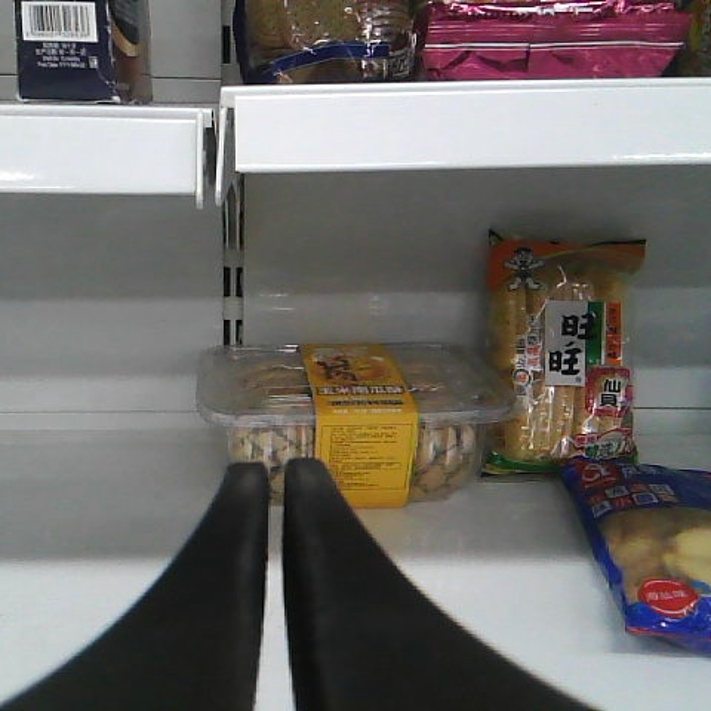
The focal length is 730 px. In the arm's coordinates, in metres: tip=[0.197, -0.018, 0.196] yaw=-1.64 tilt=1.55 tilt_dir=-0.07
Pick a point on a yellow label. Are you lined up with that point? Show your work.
Yellow label: pixel (359, 424)
Where the gripper would land if lowered vertically: below the picture
Error right in the picture ~ 0.067 m
Error up in the picture ~ 0.355 m
Picture right, in the arm's axes = (cos(yaw), sin(yaw)) = (cos(-1.64), sin(-1.64)) = (-0.069, -0.998)
Picture up, in the arm's axes = (-sin(yaw), cos(yaw)) = (0.998, -0.069)
Move = error right * picture right + error up * picture up = 0.067 * (-0.069, -0.998) + 0.355 * (0.998, -0.069) = (0.350, -0.091) m
Goal = tip + move = (0.197, -0.018) + (0.350, -0.091) = (0.547, -0.109) m
Distance to move = sqrt(0.350**2 + (-0.091)**2) = 0.362 m
Lined up (within 0.02 m)? 0.362 >= 0.02, so no
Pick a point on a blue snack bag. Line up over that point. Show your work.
Blue snack bag: pixel (664, 548)
Where the gripper would land if lowered vertically: below the picture
Error right in the picture ~ 0.246 m
Error up in the picture ~ 0.270 m
Picture right, in the arm's axes = (cos(yaw), sin(yaw)) = (cos(-1.64), sin(-1.64)) = (-0.069, -0.998)
Picture up, in the arm's axes = (-sin(yaw), cos(yaw)) = (0.998, -0.069)
Move = error right * picture right + error up * picture up = 0.246 * (-0.069, -0.998) + 0.270 * (0.998, -0.069) = (0.252, -0.264) m
Goal = tip + move = (0.197, -0.018) + (0.252, -0.264) = (0.449, -0.282) m
Distance to move = sqrt(0.252**2 + (-0.264)**2) = 0.365 m
Lined up before the move (within 0.02 m)? 0.365 >= 0.02, so no
